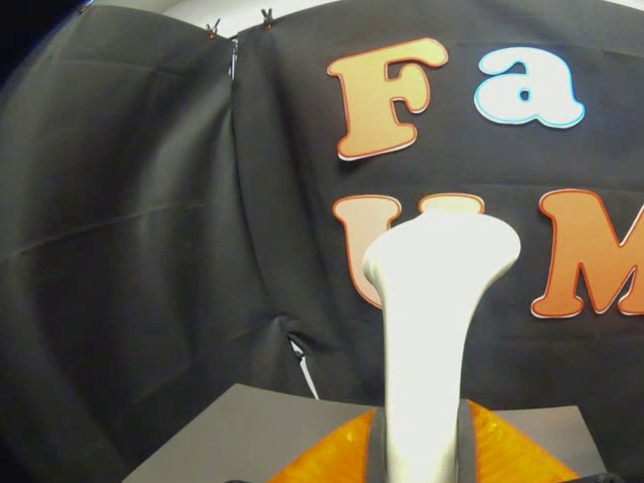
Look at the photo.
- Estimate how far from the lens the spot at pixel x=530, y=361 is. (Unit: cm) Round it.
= 62
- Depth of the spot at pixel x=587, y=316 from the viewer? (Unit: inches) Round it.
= 21
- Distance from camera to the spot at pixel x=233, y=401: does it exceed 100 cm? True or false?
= False.
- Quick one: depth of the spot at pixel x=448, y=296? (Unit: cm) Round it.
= 12
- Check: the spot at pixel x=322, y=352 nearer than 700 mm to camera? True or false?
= False.
